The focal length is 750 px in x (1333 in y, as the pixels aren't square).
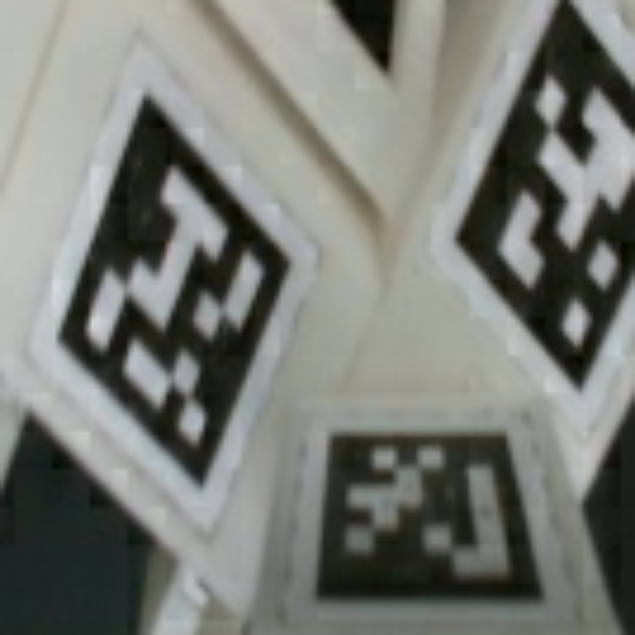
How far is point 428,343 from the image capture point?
10.0 centimetres

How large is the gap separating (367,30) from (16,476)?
4.38 inches

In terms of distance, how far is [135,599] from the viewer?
0.207m

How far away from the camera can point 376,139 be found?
102 mm

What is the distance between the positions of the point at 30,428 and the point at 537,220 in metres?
0.147

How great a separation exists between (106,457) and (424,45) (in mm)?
54

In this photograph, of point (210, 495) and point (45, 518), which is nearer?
point (210, 495)

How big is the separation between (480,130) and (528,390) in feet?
0.069

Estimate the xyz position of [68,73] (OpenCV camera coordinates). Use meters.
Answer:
(-0.031, -0.017, 0.095)

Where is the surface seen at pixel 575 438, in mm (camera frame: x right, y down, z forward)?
(35, 9, 101)

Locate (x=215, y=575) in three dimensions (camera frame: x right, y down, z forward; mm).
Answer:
(-14, 20, 106)

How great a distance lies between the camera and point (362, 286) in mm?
99

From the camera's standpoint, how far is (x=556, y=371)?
99 millimetres

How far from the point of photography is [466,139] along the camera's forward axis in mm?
96

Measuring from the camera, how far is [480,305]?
0.098 meters

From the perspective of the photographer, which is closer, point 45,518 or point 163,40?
point 163,40

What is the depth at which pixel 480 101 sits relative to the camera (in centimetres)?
9.5

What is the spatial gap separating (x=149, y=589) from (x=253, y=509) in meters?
0.103

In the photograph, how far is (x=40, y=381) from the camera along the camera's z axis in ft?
0.333
